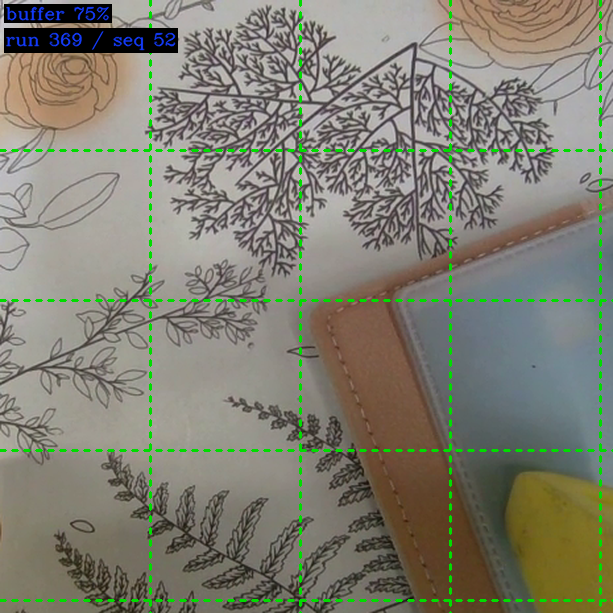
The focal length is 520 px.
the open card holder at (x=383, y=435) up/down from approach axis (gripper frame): 5 mm up
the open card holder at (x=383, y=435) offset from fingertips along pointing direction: 14 mm
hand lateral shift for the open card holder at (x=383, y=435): 27 mm to the right
